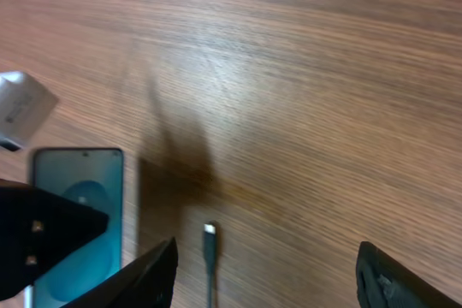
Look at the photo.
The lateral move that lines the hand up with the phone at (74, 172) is fourteen centimetres left.
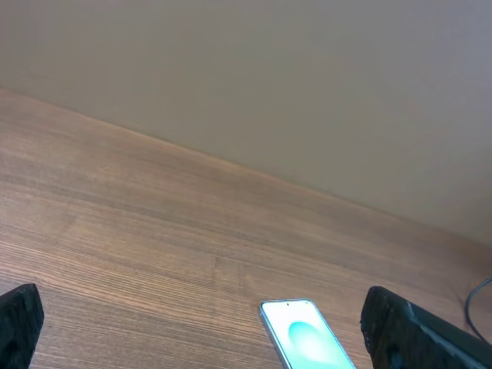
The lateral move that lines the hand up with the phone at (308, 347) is ten centimetres right.
